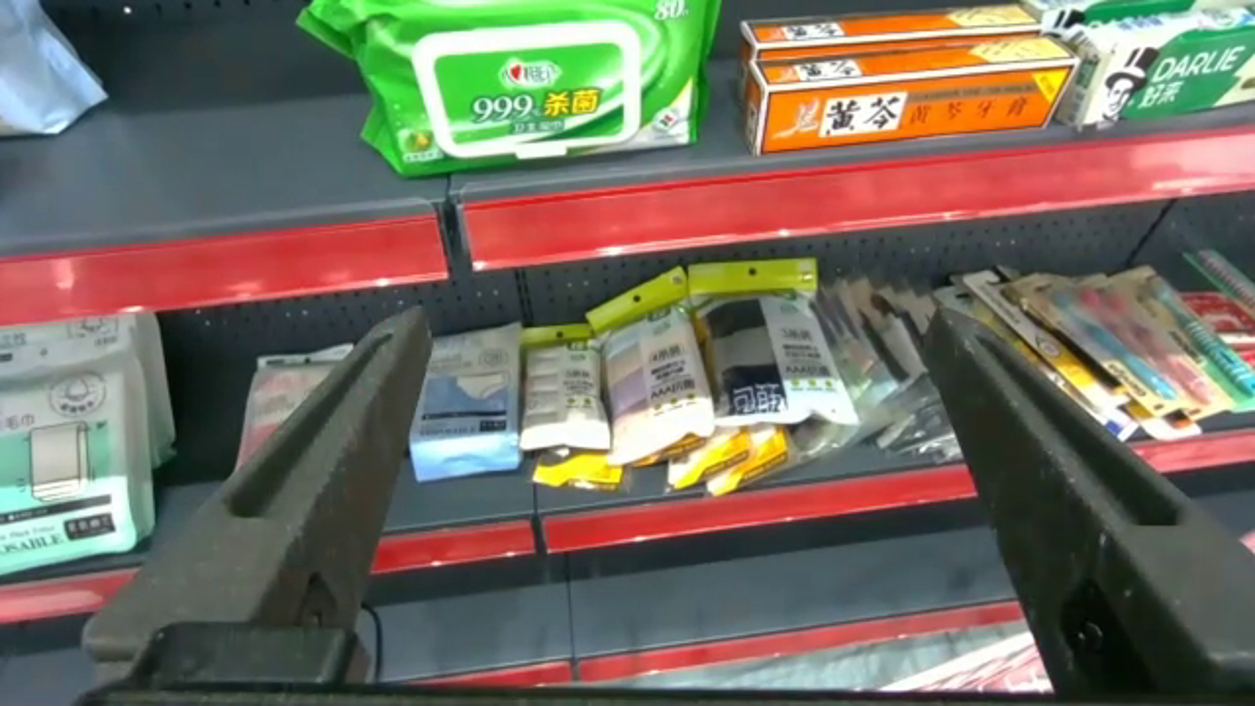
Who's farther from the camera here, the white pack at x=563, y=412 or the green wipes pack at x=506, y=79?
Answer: the white pack
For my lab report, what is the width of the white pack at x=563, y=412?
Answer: approx. 3.4 inches
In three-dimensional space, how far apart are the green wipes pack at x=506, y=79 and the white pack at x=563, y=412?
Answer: approx. 17.0 inches
